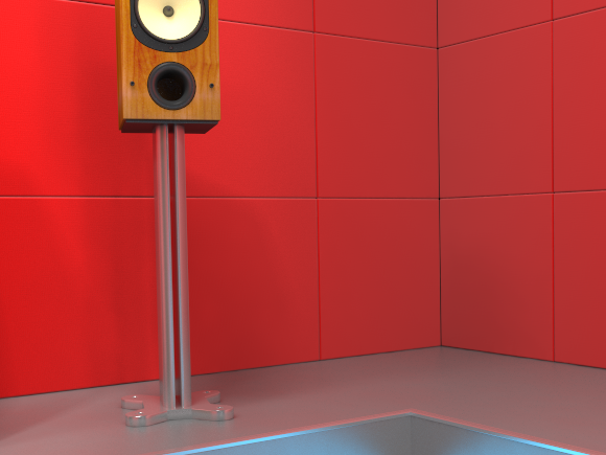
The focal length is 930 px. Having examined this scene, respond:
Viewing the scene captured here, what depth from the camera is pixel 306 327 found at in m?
2.82

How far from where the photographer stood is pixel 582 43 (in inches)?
103

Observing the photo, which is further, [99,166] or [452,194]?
[452,194]

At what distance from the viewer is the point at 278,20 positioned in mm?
2775

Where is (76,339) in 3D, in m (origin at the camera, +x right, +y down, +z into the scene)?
(-0.59, 0.29, 2.42)

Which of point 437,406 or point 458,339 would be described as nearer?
point 437,406

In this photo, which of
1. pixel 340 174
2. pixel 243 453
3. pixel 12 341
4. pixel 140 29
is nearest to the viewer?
pixel 243 453

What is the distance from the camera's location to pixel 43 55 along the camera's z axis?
239cm

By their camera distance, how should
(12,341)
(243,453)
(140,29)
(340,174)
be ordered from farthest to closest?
(340,174) → (12,341) → (140,29) → (243,453)

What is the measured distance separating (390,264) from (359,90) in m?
0.56

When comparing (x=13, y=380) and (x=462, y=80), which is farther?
(x=462, y=80)

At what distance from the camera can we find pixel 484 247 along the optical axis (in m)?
2.94

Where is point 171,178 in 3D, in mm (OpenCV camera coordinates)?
(-292, -109, 2098)

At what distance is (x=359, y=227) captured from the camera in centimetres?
293

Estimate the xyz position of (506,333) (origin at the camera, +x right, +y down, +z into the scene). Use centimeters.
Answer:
(64, 33, 286)

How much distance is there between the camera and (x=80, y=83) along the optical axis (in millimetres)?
2442

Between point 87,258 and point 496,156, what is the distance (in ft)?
4.23

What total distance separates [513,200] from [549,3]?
58 centimetres

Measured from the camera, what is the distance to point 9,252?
2334mm

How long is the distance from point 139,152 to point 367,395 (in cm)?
90

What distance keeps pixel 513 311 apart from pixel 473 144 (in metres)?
0.55

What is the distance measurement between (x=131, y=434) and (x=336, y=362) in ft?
3.39

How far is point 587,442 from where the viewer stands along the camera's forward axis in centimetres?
170
